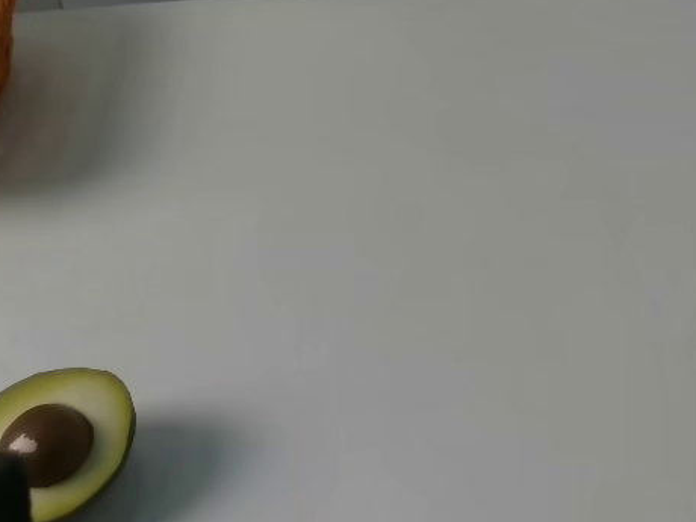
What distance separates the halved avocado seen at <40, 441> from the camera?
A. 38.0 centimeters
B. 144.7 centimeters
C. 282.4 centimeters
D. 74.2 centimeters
A. 38.0 centimeters
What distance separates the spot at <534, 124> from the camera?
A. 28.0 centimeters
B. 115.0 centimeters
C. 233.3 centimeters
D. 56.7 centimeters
D. 56.7 centimeters
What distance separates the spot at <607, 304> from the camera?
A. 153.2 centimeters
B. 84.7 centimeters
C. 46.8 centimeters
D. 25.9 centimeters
C. 46.8 centimeters
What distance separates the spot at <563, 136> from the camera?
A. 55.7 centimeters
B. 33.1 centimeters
A. 55.7 centimeters
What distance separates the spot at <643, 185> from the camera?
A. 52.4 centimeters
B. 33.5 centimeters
A. 52.4 centimeters
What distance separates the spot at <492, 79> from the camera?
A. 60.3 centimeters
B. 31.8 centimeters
A. 60.3 centimeters
